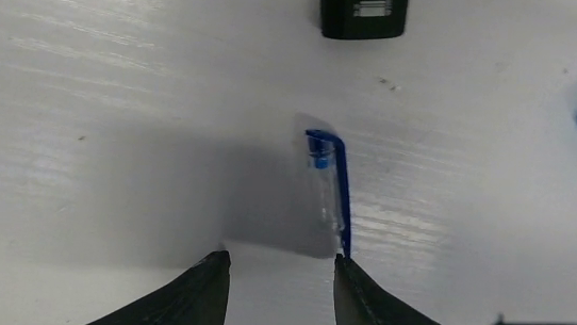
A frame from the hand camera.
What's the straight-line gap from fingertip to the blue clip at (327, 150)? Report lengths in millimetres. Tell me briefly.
About 43 millimetres straight-line.
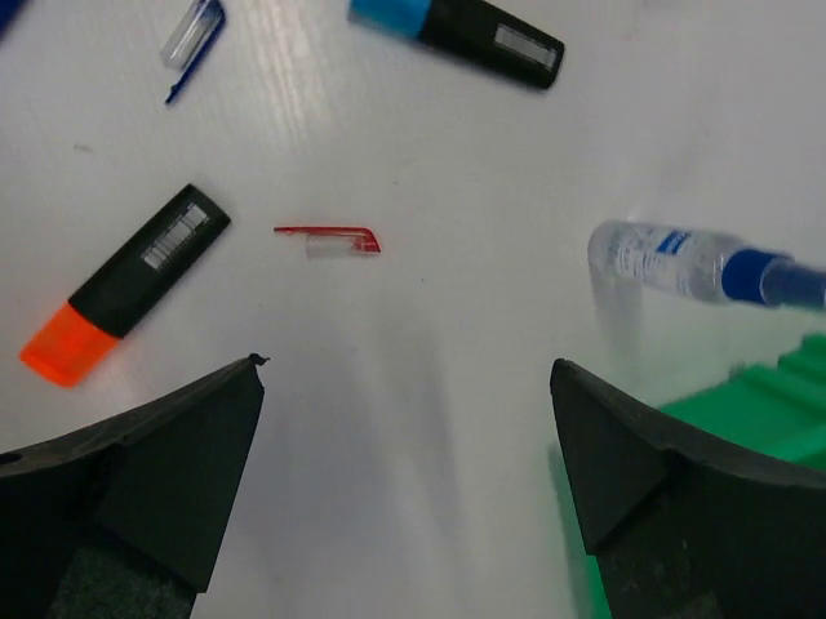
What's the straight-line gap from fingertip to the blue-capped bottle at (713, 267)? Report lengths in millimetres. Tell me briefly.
About 142 millimetres straight-line.
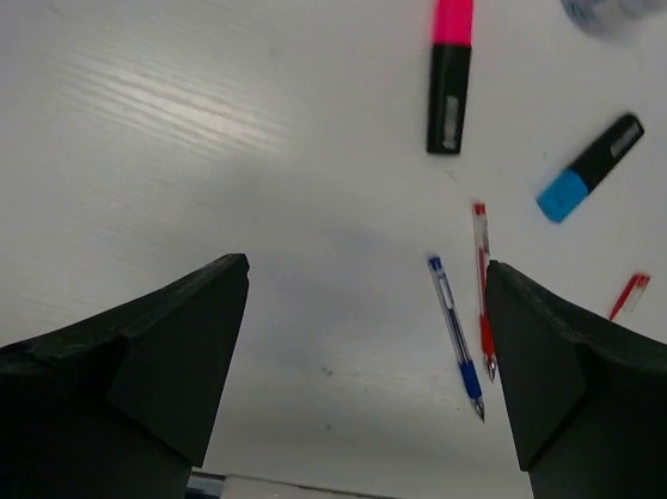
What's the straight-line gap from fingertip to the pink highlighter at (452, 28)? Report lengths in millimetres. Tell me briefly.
About 212 millimetres straight-line.
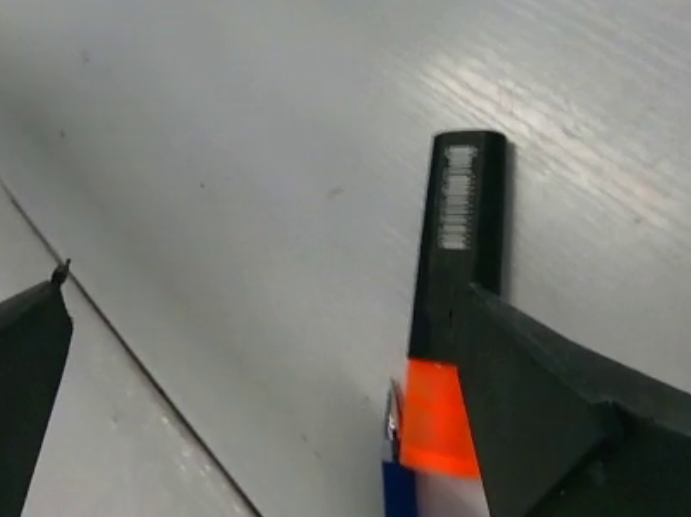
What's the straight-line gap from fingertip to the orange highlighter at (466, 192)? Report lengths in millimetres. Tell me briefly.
About 89 millimetres straight-line.
